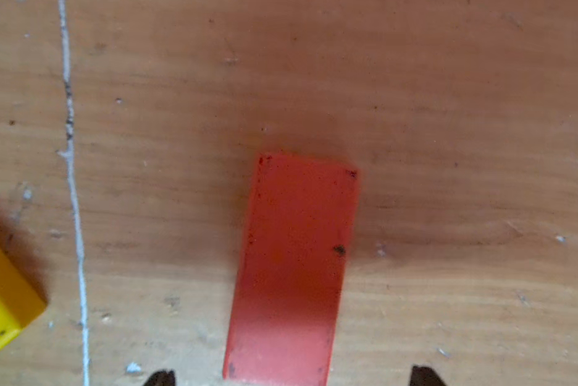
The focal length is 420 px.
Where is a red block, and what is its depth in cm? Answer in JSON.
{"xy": [304, 192], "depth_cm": 11.4}
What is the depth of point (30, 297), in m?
0.125
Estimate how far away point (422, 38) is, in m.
0.129
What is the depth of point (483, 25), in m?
0.129
